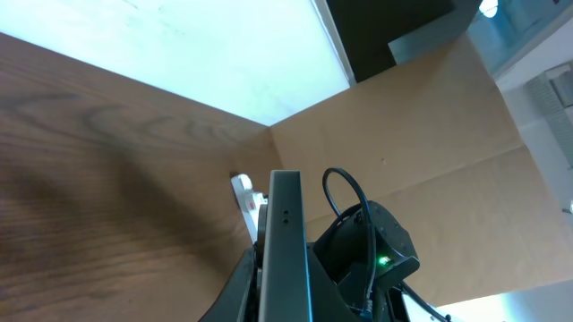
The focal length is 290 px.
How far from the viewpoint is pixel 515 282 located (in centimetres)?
87.3

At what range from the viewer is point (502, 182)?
894 millimetres

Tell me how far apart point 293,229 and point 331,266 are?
192mm

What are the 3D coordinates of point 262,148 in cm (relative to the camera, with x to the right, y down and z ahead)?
(-9.4, -4.6, 105.6)

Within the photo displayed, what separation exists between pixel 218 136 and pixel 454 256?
830mm

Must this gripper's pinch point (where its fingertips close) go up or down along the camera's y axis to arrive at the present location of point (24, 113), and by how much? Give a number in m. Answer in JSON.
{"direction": "up", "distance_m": 0.092}

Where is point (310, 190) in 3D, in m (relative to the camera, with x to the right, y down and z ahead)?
(0.082, 0.109, 1.114)

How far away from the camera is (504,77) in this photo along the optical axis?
7.766 feet

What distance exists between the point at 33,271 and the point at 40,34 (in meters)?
0.31

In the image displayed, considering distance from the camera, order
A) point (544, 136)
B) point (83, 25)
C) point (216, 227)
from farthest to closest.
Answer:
1. point (544, 136)
2. point (216, 227)
3. point (83, 25)

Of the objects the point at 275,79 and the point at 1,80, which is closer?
the point at 1,80

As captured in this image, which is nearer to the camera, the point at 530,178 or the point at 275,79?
the point at 275,79

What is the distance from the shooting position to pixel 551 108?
108.88 inches

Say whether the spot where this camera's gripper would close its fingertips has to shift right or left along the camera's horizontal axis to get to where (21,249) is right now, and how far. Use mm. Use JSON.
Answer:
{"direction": "left", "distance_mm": 273}

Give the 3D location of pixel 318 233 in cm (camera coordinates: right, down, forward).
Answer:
(11.1, 27.3, 109.6)

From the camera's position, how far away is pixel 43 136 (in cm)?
35.8

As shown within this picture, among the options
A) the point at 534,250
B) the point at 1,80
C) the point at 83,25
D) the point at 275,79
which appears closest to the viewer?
the point at 1,80

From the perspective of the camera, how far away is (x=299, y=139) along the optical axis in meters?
1.14

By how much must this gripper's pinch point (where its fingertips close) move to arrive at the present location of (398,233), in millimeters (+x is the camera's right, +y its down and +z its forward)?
(101, 32, 170)

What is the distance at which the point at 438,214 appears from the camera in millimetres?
955

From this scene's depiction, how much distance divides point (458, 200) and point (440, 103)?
326mm

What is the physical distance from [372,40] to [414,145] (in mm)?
374

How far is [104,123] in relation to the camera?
45.1 centimetres

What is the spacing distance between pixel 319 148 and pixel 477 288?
27.05 inches

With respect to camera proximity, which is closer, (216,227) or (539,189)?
(216,227)

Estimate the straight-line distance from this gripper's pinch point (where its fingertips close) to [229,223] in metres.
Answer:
0.60

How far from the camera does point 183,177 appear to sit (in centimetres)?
58.0
